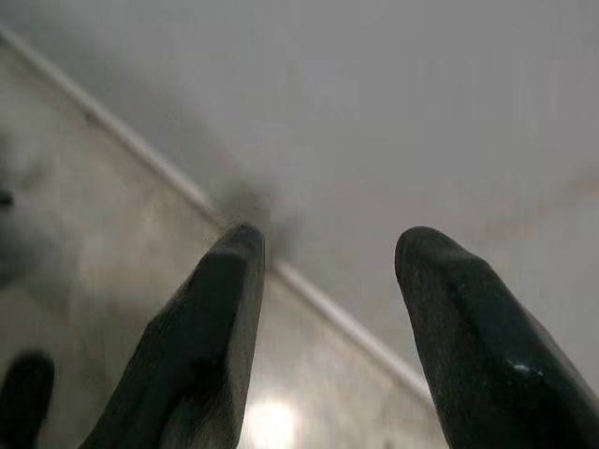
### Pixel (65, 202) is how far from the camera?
approximately 35.2 in

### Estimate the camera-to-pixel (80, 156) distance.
approximately 34.2 in

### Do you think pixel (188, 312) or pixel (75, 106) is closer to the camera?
pixel (188, 312)

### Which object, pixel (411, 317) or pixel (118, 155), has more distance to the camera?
pixel (118, 155)

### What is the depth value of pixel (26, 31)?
approximately 30.9 in

